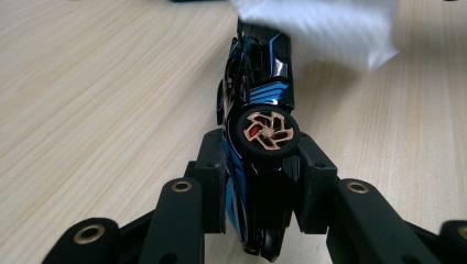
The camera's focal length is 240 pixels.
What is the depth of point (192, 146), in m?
0.16
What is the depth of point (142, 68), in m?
0.21
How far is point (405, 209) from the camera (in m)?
0.13
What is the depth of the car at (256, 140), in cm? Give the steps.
True span: about 2.7 cm
Edges: (222, 144), (298, 136)
Span in the image = sqrt((298 - 222)^2 + (144 - 136)^2) = 76 px
Distance = focal length * true span / span in the image = 240 * 2.7 / 76 = 8.5 cm
